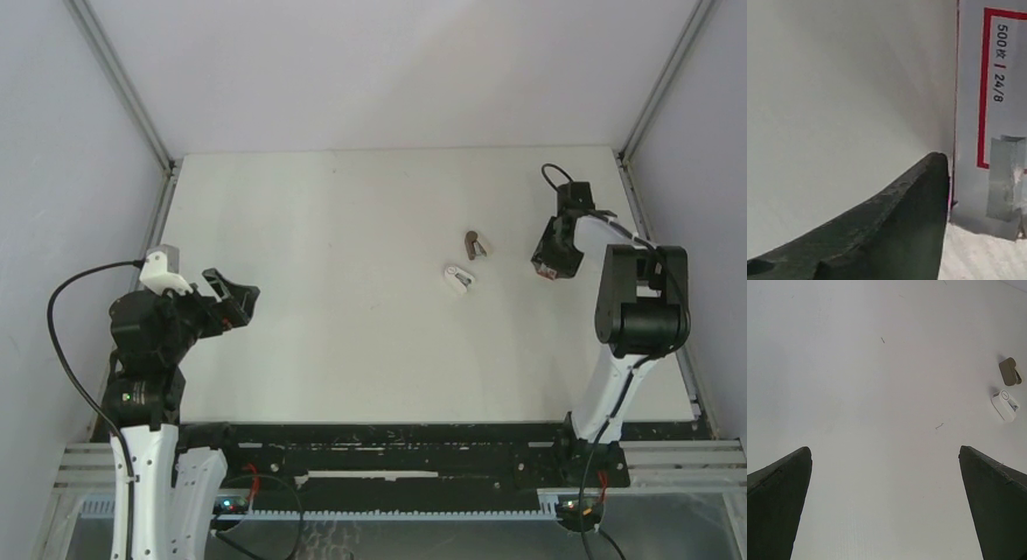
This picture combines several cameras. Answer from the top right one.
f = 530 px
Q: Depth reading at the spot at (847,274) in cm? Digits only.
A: 8
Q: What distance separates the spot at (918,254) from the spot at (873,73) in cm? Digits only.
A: 6
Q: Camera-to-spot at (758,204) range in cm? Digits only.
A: 19
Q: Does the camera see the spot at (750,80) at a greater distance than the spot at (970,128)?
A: yes
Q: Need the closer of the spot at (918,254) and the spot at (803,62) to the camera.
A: spot at (918,254)
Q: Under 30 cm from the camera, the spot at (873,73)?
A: yes
